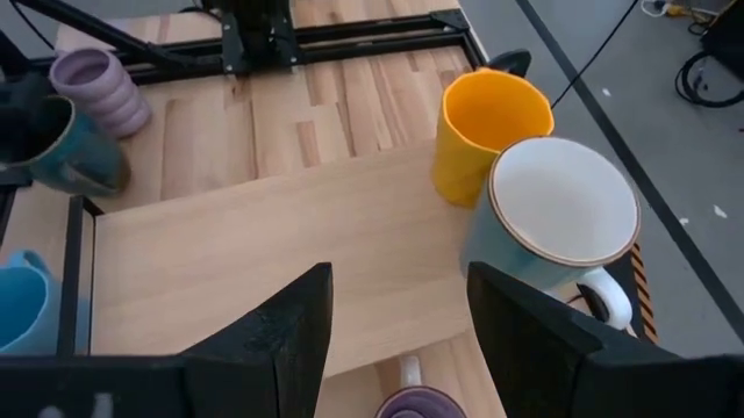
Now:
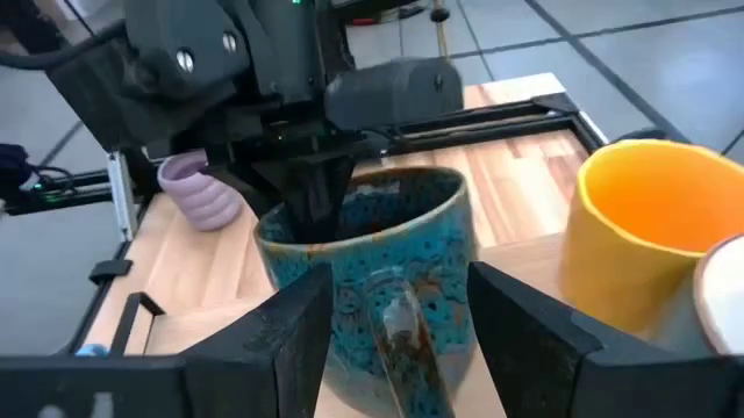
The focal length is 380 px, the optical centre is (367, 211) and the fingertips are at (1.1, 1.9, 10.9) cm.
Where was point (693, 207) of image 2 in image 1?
[517, 123]
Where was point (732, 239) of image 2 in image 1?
[518, 146]
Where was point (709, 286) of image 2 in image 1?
[497, 174]
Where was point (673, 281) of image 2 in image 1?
[485, 172]
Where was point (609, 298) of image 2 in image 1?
[458, 185]
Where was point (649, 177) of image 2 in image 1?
[492, 99]
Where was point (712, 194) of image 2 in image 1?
[528, 115]
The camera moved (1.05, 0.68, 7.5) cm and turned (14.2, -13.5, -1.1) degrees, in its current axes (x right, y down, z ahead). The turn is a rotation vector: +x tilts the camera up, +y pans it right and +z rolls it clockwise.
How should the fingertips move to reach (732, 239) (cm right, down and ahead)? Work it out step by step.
Match in image 1: (518, 146)
Lens distortion: small
With the camera's turn undone = (518, 146) rotated by (-14.2, 13.5, 1.1) degrees = (633, 243)
Parallax in x = 633 - 732 = -99 px
Pixels from centre = 633 - 367 = 266 px
Depth = (focal length * move right - pixels from centre * move ahead) / parallax = (380 * 1.05 - 266 * 7.5) / (-99) = (399 - 1995) / (-99) = -1596 / (-99) = 16.1 cm
Right of the camera: about 15.7 cm
Down from the camera: about 1.2 cm
Offset = (right, down, depth) - fingertips = (15.7, 1.2, 16.1) - (1.1, 1.9, 10.9) = (14.6, -0.7, 5.2) cm
Between the fingers? no
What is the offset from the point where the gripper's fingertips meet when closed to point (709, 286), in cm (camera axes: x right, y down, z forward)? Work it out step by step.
Match in image 1: (497, 174)
Lens distortion: small
With the camera's turn undone = (497, 174) rotated by (-14.2, 13.5, 1.1) degrees = (610, 274)
Parallax in x = 610 - 709 = -99 px
Pixels from centre = 610 - 367 = 243 px
Depth = (focal length * move right - pixels from centre * move ahead) / parallax = (380 * 1.05 - 243 * 7.5) / (-99) = (399 - 1822.5) / (-99) = -1423.5 / (-99) = 14.4 cm
Right of the camera: about 13.2 cm
Down from the camera: about 2.9 cm
Offset = (right, down, depth) - fingertips = (13.2, 2.9, 14.4) - (1.1, 1.9, 10.9) = (12.1, 1.0, 3.5) cm
Between the fingers? no
